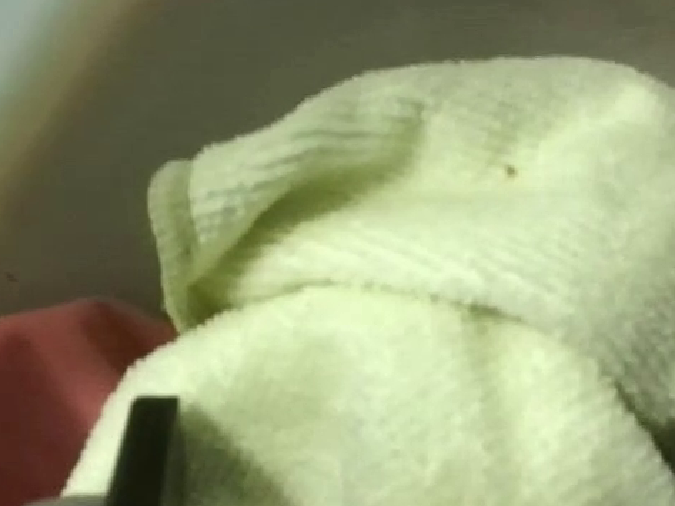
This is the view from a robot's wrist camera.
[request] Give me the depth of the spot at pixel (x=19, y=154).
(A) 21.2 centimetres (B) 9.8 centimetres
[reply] A
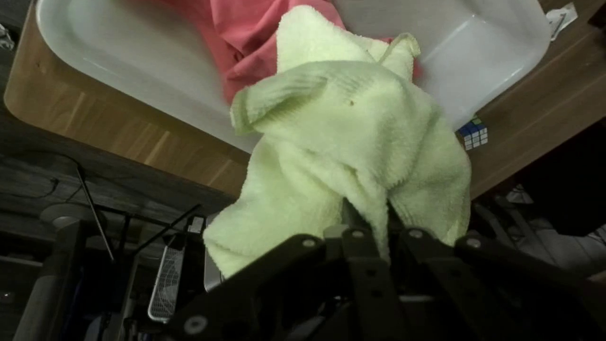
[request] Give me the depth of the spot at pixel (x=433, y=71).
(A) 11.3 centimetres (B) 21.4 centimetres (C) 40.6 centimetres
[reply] C
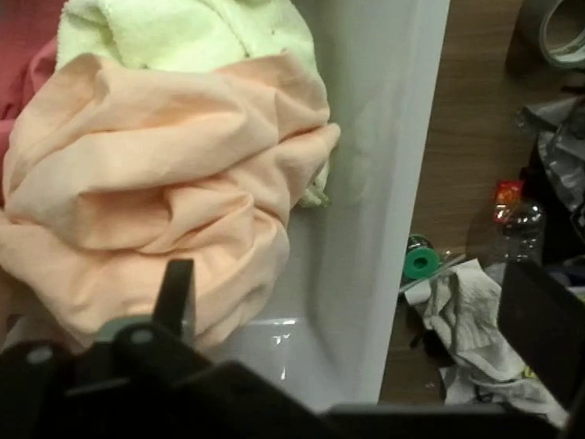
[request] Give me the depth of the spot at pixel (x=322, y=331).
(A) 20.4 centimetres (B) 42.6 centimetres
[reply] B
